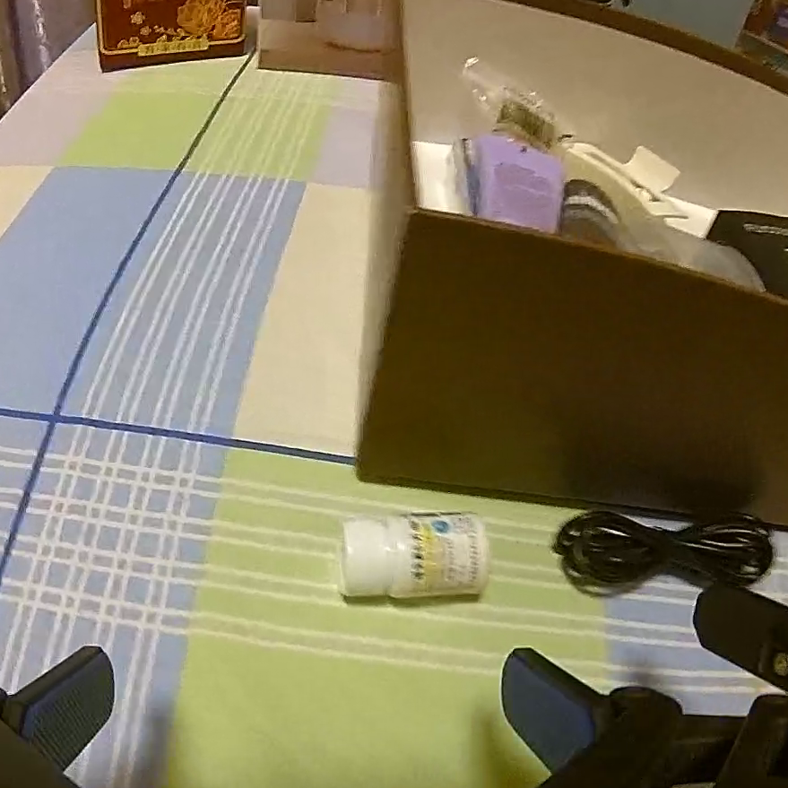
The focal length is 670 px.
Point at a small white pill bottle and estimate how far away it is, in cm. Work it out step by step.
Position in the image: (412, 555)
Edge pixels: (340, 559), (489, 556)
Size in the image = √((489 - 340)² + (559 - 556)²) = 149 px
Real size ≈ 4.8 cm
Depth = focal length · real size / size in the image = 670 · 4.8 / 149 = 21.6 cm
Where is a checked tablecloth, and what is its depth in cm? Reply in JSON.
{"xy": [112, 356], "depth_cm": 26.5}
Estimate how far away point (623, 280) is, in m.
0.15
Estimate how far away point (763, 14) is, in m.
0.31
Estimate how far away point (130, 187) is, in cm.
32.1
